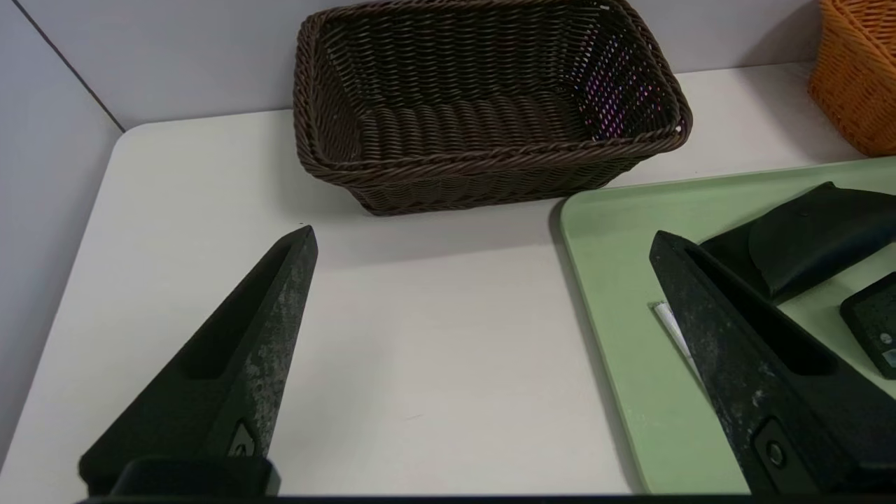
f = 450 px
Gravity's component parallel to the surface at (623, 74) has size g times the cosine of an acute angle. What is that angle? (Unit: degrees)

14 deg

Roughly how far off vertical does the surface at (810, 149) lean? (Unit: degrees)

90 deg

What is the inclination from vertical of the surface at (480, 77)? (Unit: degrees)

11 deg

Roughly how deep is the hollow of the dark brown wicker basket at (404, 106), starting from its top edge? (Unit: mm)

92 millimetres

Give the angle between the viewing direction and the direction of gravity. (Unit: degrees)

32 deg

